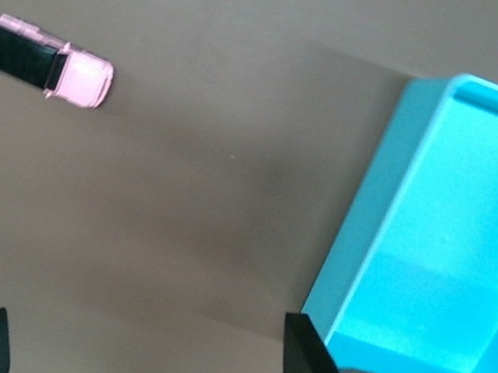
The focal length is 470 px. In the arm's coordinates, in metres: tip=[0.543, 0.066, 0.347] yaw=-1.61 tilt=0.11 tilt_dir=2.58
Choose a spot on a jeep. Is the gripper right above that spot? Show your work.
Jeep: at (47, 63)
Spot straight below the gripper: (185, 140)
Offset right in the image ~ -0.126 m
Offset up in the image ~ 0.083 m
Image right, in the arm's axes = (cos(yaw), sin(yaw)) = (cos(-1.61), sin(-1.61)) = (-0.039, -0.999)
Image up, in the arm's axes = (-sin(yaw), cos(yaw)) = (0.999, -0.039)
Move = offset right * image right + offset up * image up = -0.126 * (-0.039, -0.999) + 0.083 * (0.999, -0.039) = (0.088, 0.123) m
New position = tip + move = (0.543, 0.066) + (0.088, 0.123) = (0.631, 0.189) m
Distance to move = sqrt(0.088**2 + 0.123**2) = 0.151 m
Lined up (within 0.02 m)? 0.151 >= 0.02, so no
